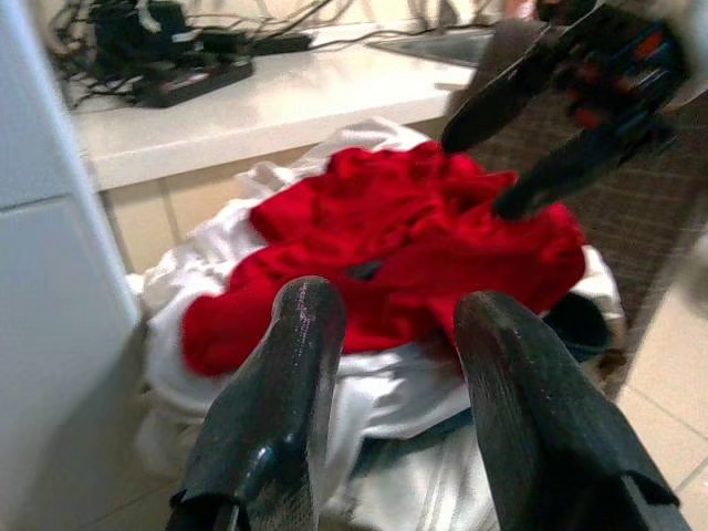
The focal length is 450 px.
the spot at (483, 325) z distance from camera (metres): 0.083
farther one between the spot at (503, 377) and the spot at (474, 245): spot at (474, 245)
depth reading for the spot at (406, 258) (metres): 0.278
the spot at (638, 181) depth value (metres): 0.508
the spot at (341, 320) camera range (metres): 0.093
